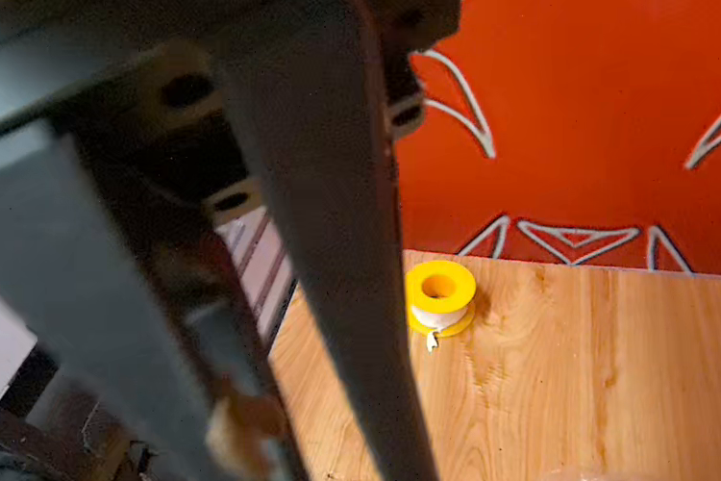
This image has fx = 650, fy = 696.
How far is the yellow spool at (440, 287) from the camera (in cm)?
51.3
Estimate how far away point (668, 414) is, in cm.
45.5
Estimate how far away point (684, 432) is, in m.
0.45
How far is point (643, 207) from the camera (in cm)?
57.3
